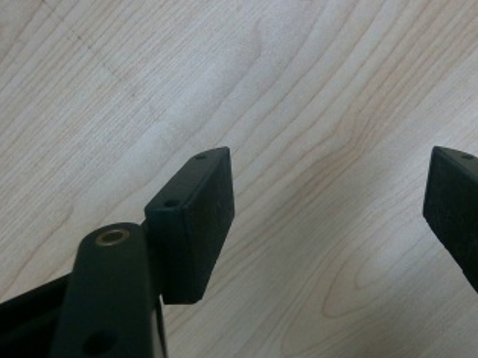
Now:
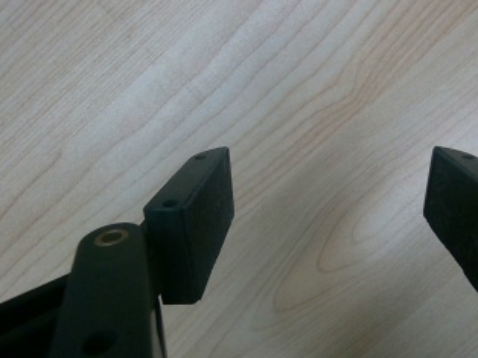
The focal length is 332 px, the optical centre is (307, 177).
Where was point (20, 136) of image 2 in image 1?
[35, 194]
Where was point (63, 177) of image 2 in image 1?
[75, 232]
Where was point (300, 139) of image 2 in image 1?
[301, 189]
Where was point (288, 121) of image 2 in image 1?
[289, 171]
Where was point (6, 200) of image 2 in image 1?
[24, 255]
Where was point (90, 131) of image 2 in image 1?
[100, 187]
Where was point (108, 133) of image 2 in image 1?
[117, 188]
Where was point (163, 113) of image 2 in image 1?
[168, 168]
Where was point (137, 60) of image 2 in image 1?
[142, 117]
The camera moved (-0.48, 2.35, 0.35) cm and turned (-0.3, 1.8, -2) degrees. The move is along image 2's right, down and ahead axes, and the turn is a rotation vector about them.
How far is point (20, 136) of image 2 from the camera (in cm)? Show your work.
In image 1: (35, 194)
Lens distortion: small
Without the rotation = (35, 194) rotated by (0.3, -1.8, 2) degrees = (17, 183)
Disparity in y = 183 - 136 = 47 px
Pixels from centre = 183 - 177 = 6 px
Depth = (focal length * move down - pixels from centre * move ahead) / disparity = (332 * 2.35 - 6 * 0.35) / 47 = (780.2 - 2.1) / 47 = 778.1 / 47 = 16.6 cm
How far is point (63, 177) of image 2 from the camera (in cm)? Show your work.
In image 1: (75, 232)
Lens distortion: small
Without the rotation = (75, 232) rotated by (0.3, -1.8, 2) degrees = (58, 223)
Disparity in y = 223 - 177 = 46 px
Pixels from centre = 223 - 177 = 46 px
Depth = (focal length * move down - pixels from centre * move ahead) / disparity = (332 * 2.35 - 46 * 0.35) / 46 = (780.2 - 16.1) / 46 = 764.1 / 46 = 16.6 cm
